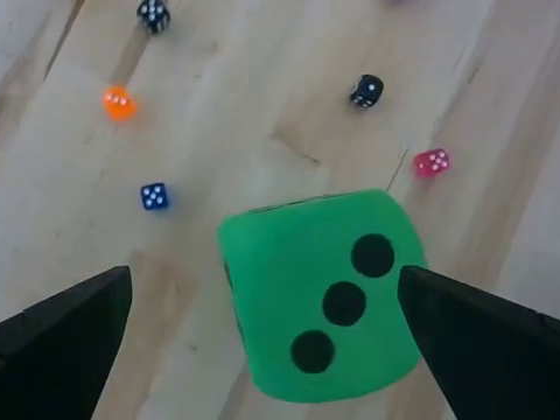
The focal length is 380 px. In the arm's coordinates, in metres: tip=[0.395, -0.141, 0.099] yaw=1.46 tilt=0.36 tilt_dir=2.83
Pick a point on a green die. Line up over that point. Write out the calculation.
Green die: at (324, 291)
Going straight down, the gripper lands at: (253, 264)
Gap right in the picture ≈ 0.027 m
Gap up in the picture ≈ -0.010 m
Picture right, in the arm's axes = (cos(yaw), sin(yaw)) = (cos(1.46), sin(1.46)) = (0.111, 0.994)
Picture up, in the arm's axes = (-sin(yaw), cos(yaw)) = (-0.994, 0.111)
Move = gap right × picture right + gap up × picture up = 0.027 × (0.111, 0.994) + (-0.010) × (-0.994, 0.111) = (0.013, 0.026) m
Target = tip + move = (0.395, -0.141) + (0.013, 0.026) = (0.408, -0.115) m
Length of the move = √(0.013² + 0.026²) = 0.029 m
Lined up before moving (within 0.02 m)? 0.029 ≥ 0.02, so no
